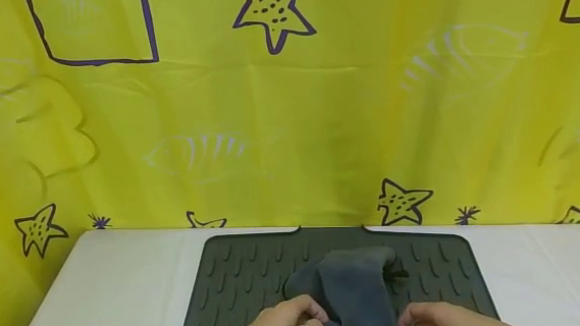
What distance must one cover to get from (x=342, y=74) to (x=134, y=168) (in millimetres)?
337

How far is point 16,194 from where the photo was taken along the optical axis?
27.14 inches

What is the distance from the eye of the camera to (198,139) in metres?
0.665

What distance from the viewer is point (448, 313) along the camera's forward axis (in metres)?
0.509

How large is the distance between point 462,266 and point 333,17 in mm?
415

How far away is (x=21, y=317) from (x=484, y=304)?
0.629 metres

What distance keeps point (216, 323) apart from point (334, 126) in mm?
332

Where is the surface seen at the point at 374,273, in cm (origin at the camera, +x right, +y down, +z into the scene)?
(9.7, 14.1, 55.9)

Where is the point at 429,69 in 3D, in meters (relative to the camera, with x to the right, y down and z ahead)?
(0.171, -0.127, 0.614)

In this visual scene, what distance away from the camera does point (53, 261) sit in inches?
30.58

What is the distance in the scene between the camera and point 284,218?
777 millimetres

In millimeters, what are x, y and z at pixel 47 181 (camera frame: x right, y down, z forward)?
(-378, 31, 724)

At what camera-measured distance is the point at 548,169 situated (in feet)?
2.314

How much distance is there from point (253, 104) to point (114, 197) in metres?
0.299

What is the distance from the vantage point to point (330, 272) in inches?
22.70

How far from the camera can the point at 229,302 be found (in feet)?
2.133

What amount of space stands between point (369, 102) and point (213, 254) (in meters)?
0.341

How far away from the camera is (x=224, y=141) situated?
0.680 m
